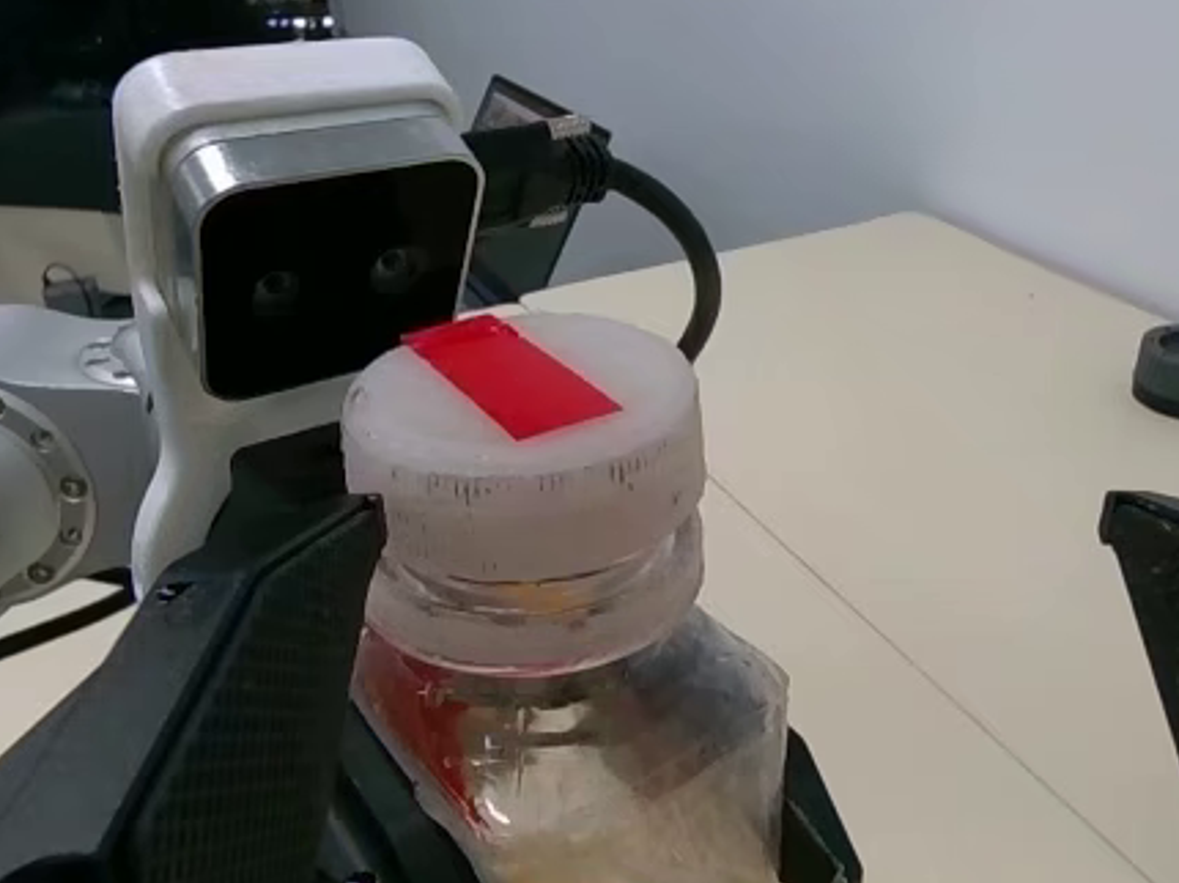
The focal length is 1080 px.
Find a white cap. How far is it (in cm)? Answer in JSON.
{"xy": [481, 505], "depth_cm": 11.2}
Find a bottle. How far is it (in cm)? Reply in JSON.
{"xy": [579, 725], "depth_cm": 12.4}
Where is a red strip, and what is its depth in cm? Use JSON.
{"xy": [481, 355], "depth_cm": 13.4}
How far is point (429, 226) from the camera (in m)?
0.164
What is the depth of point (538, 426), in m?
0.118
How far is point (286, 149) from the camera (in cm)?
14.9
